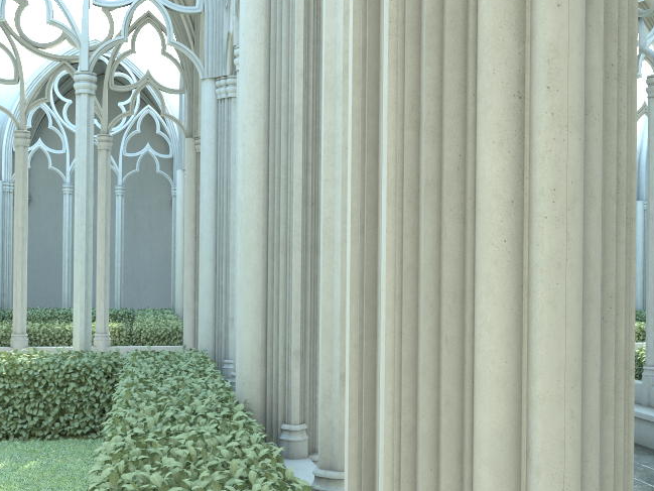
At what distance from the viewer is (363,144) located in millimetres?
2669

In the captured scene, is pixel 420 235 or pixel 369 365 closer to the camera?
pixel 420 235

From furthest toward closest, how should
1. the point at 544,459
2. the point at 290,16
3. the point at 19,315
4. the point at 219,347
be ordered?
the point at 19,315
the point at 219,347
the point at 290,16
the point at 544,459

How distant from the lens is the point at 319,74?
6.06 metres

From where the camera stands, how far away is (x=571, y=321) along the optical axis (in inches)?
80.3

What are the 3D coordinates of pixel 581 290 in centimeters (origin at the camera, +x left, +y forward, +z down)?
(-60, 207, 11)

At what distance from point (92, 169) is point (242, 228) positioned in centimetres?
491

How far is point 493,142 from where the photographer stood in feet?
6.99

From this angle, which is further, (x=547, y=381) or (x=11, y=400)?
(x=11, y=400)

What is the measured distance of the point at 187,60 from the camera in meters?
15.2

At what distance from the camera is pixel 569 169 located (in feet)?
6.73

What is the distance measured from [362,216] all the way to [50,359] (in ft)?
23.8

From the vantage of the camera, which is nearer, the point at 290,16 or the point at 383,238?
the point at 383,238

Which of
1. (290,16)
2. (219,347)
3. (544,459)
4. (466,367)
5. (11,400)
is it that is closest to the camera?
(544,459)

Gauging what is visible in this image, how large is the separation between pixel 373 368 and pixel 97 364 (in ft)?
23.6

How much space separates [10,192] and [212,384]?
17.6m

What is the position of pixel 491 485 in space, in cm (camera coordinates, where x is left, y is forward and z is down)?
(-39, 210, 57)

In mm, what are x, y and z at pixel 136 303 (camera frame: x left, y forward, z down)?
(5757, 27264, 1777)

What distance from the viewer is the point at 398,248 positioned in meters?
2.25

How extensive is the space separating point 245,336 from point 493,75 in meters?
4.06

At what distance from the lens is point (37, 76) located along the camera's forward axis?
74.8ft

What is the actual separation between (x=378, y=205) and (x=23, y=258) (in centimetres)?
1295

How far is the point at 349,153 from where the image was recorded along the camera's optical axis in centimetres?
271
